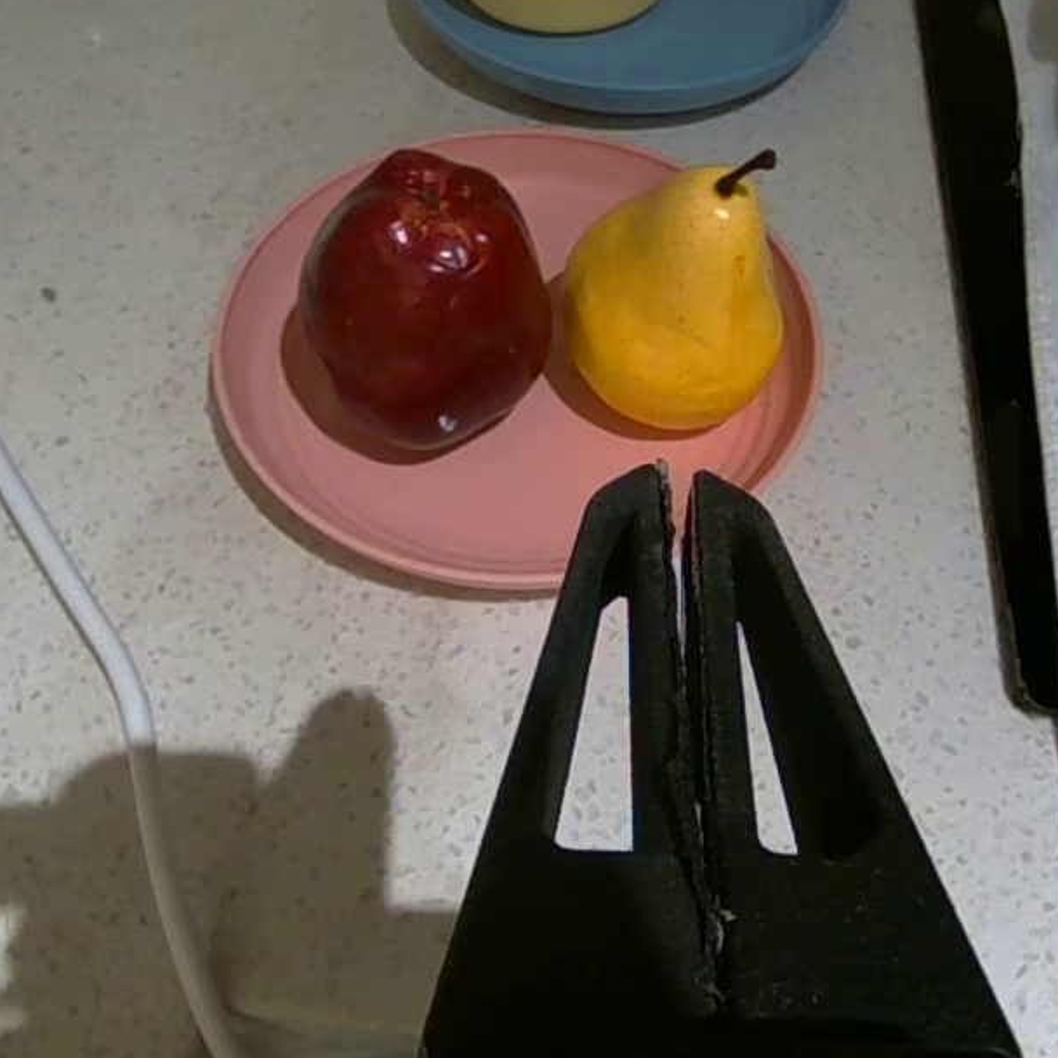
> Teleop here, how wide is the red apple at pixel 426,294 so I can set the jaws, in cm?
7.1 cm
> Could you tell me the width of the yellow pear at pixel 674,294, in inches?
2.6 in
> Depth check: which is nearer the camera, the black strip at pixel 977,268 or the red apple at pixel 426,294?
the red apple
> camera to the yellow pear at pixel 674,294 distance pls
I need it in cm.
33.1 cm
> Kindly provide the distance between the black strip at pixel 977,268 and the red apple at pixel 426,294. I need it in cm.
23.8 cm
